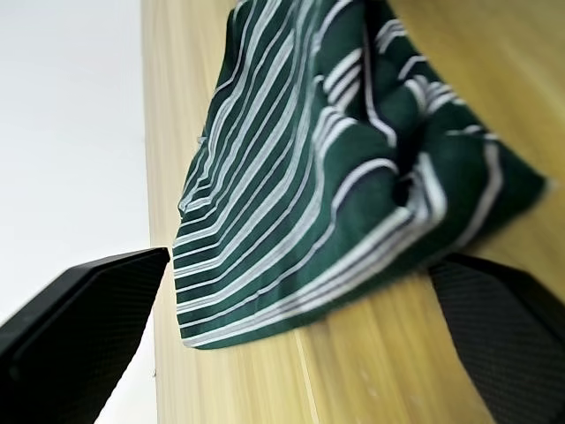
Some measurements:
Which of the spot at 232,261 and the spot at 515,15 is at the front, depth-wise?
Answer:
Between the spot at 232,261 and the spot at 515,15, the one more in the foreground is the spot at 515,15.
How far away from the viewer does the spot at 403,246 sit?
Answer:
From the lens, the spot at 403,246 is about 8.9 cm away.
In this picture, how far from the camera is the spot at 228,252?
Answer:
The spot at 228,252 is at a depth of 22.4 cm.
